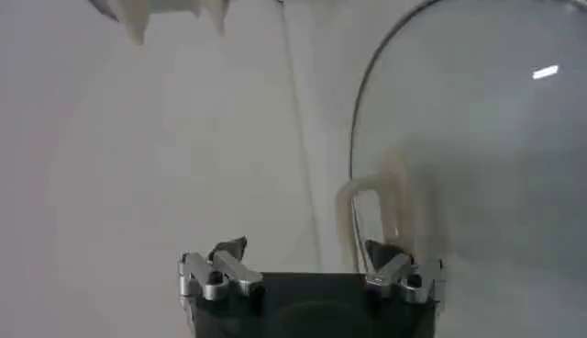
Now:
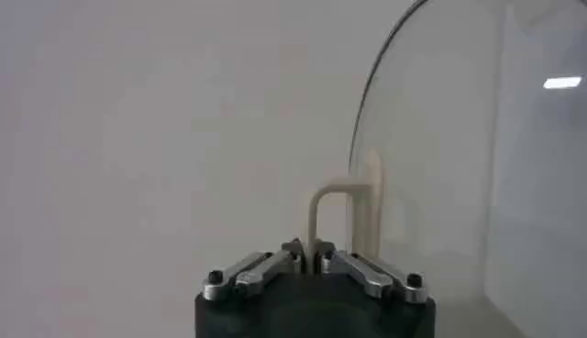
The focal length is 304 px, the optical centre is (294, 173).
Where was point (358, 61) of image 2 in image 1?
[165, 69]
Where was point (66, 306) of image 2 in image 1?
out of view
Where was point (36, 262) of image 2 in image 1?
out of view
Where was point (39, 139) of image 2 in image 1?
out of view
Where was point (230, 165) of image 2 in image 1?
[49, 186]
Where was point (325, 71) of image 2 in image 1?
[135, 82]
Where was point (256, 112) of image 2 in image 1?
[71, 129]
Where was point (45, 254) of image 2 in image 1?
out of view
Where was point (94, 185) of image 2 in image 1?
out of view
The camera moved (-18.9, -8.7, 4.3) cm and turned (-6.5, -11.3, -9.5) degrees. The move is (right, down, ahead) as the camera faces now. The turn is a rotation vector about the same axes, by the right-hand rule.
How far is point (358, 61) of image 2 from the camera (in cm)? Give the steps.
Match in image 1: (165, 69)
Lens distortion: small
Without the rotation = (165, 69) rotated by (6.5, 11.3, 9.5) degrees = (248, 21)
Parallax in x = 248 - 358 = -110 px
Pixels from centre = 248 - 294 = -46 px
Depth = (focal length · move right - pixels from centre · move ahead) / parallax = (304 · (-18.9) - (-46) · 4.3) / (-110) = (-5745.6 - (-197.8)) / (-110) = -5547.8 / (-110) = 50.4 cm
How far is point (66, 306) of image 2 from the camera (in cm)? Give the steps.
Match in image 1: out of view, so can't triangulate
Depth by eye ≈ 59.8 cm
